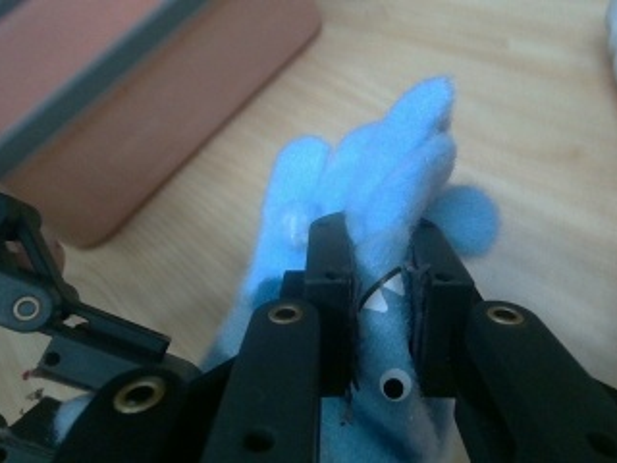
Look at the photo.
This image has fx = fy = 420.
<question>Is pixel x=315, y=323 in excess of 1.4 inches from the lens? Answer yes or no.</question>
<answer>yes</answer>
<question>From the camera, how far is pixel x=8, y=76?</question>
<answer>13.6 inches.</answer>
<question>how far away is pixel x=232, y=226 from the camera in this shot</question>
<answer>About 9.7 inches from the camera.</answer>
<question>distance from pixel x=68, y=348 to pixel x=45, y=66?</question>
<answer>Roughly 14.4 inches.</answer>
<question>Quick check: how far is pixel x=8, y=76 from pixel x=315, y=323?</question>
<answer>About 15.4 inches apart.</answer>
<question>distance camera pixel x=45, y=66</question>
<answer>About 14.1 inches from the camera.</answer>
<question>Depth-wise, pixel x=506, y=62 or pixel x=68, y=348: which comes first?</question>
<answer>pixel x=68, y=348</answer>
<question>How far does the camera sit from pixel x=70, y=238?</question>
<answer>Pixel x=70, y=238 sits about 10.3 inches away.</answer>
